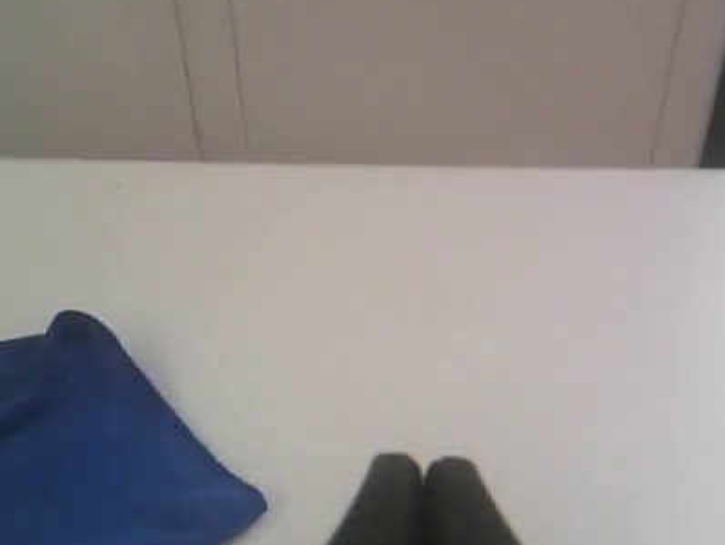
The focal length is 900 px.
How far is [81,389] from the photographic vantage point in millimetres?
513

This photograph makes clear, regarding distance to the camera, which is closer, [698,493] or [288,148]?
[698,493]

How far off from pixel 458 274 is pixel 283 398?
15.9 cm

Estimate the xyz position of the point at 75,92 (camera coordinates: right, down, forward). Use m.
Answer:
(-0.247, -0.156, 0.803)

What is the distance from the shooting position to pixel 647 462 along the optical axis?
1.515 feet

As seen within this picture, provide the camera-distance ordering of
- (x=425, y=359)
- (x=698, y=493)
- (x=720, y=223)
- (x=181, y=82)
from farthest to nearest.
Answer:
(x=181, y=82)
(x=720, y=223)
(x=425, y=359)
(x=698, y=493)

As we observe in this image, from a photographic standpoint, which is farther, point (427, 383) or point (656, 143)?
point (656, 143)

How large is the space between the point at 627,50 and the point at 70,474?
56.4 centimetres

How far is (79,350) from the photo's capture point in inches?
20.67

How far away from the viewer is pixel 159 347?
0.55m

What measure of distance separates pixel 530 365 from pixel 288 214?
23.3cm

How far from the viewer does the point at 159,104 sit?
80.6cm

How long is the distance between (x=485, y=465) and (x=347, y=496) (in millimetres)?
74

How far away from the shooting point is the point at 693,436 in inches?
18.74

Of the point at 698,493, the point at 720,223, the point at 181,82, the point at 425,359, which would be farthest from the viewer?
the point at 181,82

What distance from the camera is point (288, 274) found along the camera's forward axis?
0.61 meters

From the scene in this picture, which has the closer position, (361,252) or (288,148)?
(361,252)

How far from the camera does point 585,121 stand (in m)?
0.81

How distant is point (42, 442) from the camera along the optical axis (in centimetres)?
48.0

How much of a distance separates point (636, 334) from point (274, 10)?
408mm

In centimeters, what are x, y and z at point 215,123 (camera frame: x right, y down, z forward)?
(-13.0, -13.3, 81.3)

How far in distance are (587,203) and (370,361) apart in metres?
0.24

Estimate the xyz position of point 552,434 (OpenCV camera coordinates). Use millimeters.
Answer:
(103, 88, 480)
